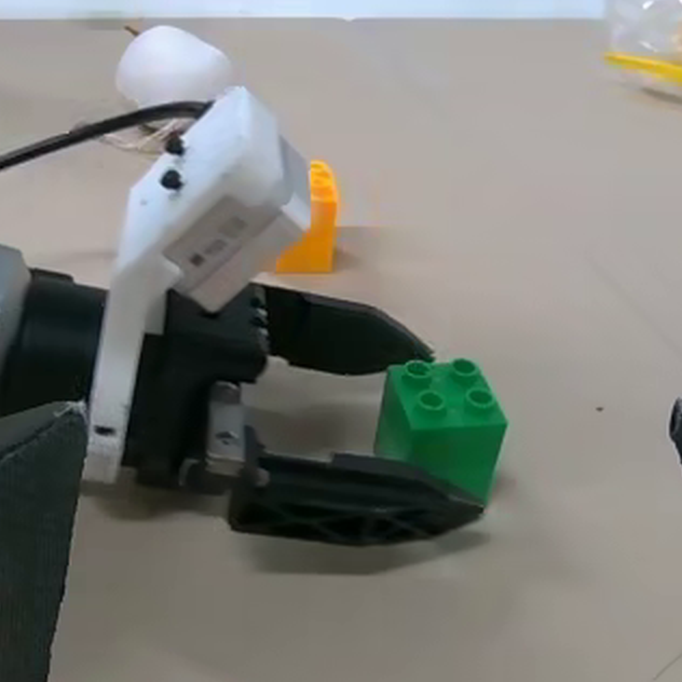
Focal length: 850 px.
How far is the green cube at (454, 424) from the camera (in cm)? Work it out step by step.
Actual size ~ 3.9 cm
Opposite edges: (382, 406), (503, 437)
Apparent size = sqrt((503 - 382)**2 + (437 - 406)**2) = 125 px
Depth = focal length * actual size / apparent size = 850 * 3.9 / 125 = 26.5 cm
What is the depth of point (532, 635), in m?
0.234
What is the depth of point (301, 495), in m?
0.239
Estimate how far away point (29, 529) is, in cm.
8.1
